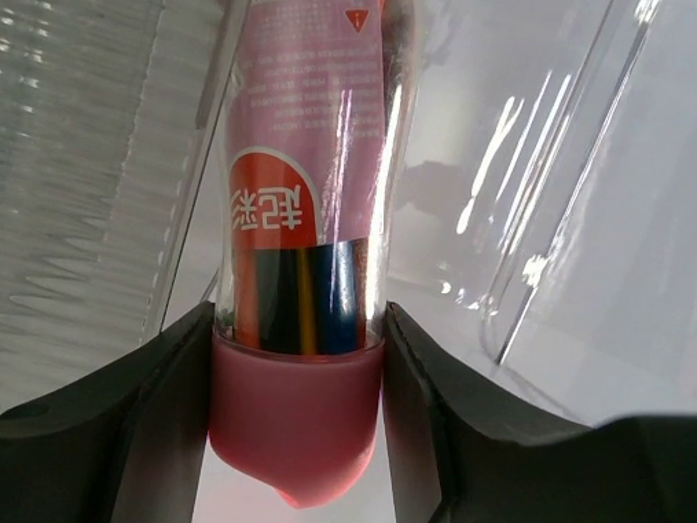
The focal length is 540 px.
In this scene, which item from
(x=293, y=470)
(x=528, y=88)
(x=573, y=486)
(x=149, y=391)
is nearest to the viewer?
(x=573, y=486)

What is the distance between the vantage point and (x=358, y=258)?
111mm

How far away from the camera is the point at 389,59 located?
4.17 inches

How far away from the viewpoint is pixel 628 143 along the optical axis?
310mm

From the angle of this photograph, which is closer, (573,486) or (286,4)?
(573,486)

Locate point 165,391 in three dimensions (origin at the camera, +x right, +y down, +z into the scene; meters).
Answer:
(-0.033, 0.023, 0.095)

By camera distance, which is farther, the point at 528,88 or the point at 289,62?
the point at 528,88

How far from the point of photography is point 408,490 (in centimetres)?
10.0

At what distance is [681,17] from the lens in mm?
285

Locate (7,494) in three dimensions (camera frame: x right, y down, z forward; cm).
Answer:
(-3.3, 2.3, 5.1)

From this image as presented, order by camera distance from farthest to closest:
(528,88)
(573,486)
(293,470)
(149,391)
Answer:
1. (528,88)
2. (293,470)
3. (149,391)
4. (573,486)

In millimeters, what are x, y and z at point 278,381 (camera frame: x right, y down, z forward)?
(-14, 24, 108)

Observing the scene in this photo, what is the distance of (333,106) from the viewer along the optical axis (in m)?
0.101

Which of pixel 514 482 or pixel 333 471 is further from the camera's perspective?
pixel 333 471

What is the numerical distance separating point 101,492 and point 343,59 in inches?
3.19

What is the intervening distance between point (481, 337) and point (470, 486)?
0.920 ft

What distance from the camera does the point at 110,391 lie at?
3.26 inches

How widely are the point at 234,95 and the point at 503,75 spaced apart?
0.207 metres

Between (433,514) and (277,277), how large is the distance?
51 mm

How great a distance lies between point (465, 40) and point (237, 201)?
197mm

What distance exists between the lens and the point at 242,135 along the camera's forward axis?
0.343 feet

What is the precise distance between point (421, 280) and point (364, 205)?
0.658 feet

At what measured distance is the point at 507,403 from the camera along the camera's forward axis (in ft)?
0.274
